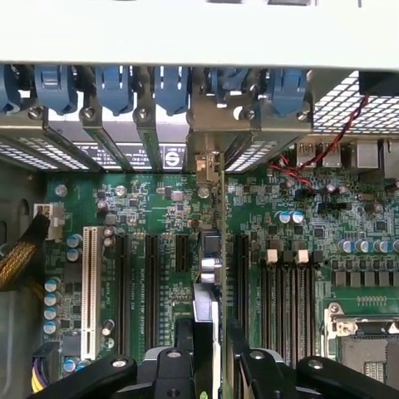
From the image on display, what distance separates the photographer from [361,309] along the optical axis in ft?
0.78

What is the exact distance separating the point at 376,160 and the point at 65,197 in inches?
8.32

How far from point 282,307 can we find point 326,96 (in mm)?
152

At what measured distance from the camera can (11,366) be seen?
0.19 m

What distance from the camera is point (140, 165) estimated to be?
20.9 cm

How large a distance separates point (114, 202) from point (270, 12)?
17.2 cm

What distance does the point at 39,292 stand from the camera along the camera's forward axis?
0.704 ft

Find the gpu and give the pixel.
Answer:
[208, 277]

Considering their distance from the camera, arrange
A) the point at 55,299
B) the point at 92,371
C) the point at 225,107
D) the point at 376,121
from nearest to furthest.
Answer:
the point at 92,371 < the point at 225,107 < the point at 376,121 < the point at 55,299

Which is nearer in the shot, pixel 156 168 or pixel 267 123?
pixel 267 123

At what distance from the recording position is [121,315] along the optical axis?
0.22 meters

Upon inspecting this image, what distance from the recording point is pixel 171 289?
0.23 metres

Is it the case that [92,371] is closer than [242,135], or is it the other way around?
[92,371]

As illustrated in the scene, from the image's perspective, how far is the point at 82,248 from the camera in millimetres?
222

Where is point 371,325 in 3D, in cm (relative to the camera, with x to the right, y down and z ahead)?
(12.2, 8.9, 23.5)

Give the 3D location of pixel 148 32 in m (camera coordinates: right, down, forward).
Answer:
(-0.013, -0.042, 0.082)

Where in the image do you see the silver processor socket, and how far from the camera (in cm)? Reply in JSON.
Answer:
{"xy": [374, 337], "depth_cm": 23.5}

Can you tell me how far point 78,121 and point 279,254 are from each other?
0.16 m

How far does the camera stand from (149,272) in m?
0.23
